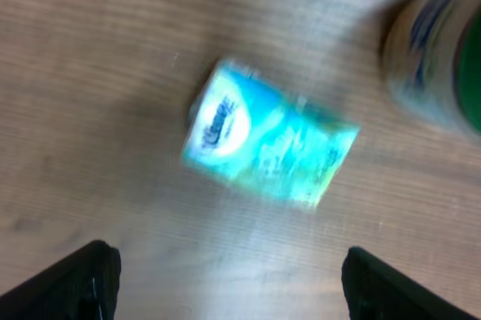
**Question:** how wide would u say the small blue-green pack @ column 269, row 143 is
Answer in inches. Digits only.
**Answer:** 2.0

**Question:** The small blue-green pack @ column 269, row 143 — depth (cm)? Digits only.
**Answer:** 14.4

